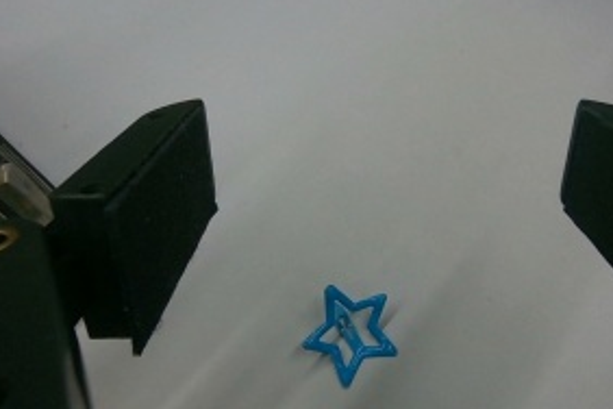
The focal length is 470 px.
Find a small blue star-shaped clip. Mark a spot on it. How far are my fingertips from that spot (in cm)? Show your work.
Where the fingertips would meet: at (398, 156), depth ≈ 11.2 cm
Small blue star-shaped clip: at (342, 305), depth ≈ 16.8 cm
Ahead = object depth - fingertip depth = 16.8 - 11.2 = 5.6 cm
Right of the fingertips ≈ -1.5 cm
Down from the fingertips ≈ 5.4 cm
Distance = sqrt(ahead^2 + right^2 + down^2) = sqrt(5.6^2 + (-1.5)^2 + 5.4^2) = 7.9 cm
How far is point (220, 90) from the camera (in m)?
0.237
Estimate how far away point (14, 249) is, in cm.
6.5
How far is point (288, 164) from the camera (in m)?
0.207
